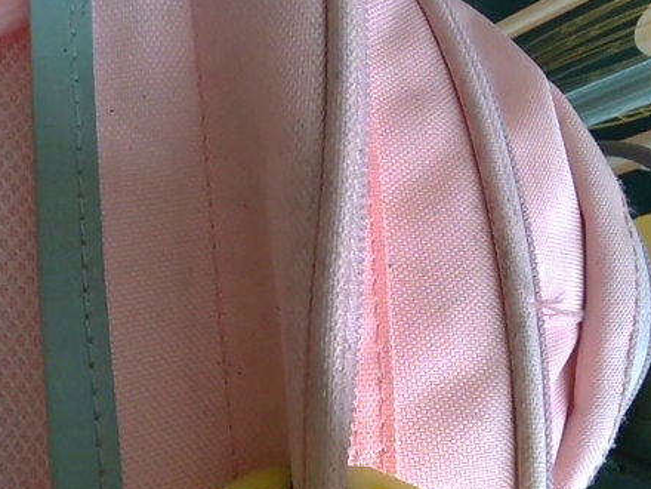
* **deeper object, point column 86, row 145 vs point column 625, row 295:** point column 625, row 295
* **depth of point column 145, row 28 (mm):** 122
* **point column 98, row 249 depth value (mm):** 108
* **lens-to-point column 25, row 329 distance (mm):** 105
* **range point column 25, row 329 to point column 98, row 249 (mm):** 20
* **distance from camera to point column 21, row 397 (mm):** 103
